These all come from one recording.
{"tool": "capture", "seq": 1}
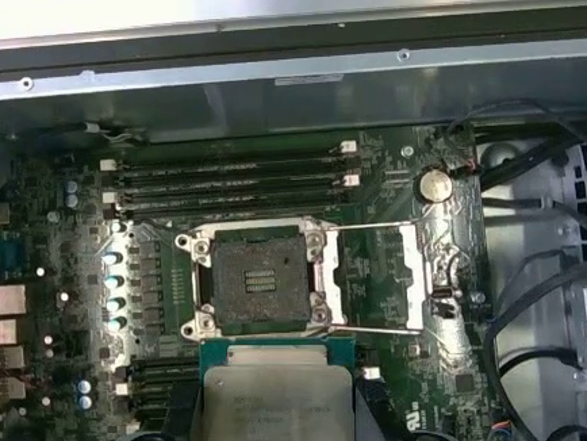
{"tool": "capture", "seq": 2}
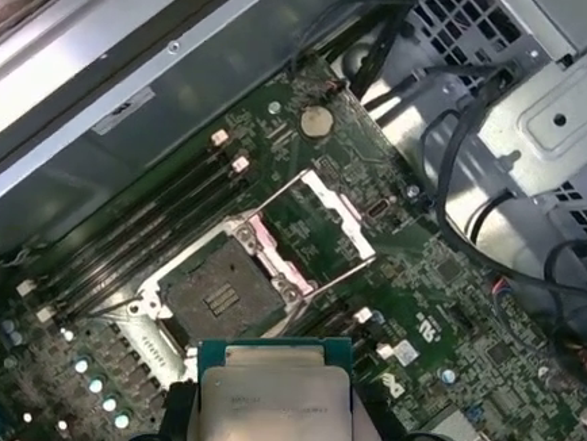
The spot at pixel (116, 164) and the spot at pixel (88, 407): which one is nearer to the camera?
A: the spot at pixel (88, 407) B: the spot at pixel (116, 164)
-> B
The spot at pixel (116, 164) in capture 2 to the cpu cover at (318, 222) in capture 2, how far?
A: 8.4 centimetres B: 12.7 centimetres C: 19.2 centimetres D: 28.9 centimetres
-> B
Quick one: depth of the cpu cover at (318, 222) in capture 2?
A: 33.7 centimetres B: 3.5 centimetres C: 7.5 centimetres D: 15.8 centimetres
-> A
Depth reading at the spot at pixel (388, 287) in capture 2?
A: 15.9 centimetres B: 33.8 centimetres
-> B
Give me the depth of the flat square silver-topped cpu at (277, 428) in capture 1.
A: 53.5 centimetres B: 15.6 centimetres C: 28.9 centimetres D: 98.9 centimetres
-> B
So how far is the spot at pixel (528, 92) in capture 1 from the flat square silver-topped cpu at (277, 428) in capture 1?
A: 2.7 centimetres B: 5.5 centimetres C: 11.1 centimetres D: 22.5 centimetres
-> D
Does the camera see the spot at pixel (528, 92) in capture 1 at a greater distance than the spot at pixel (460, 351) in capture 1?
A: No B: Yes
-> A
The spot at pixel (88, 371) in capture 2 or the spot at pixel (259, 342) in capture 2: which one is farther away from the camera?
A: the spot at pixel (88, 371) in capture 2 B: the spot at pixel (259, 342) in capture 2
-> A
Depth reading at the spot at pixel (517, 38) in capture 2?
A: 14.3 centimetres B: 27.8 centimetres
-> B
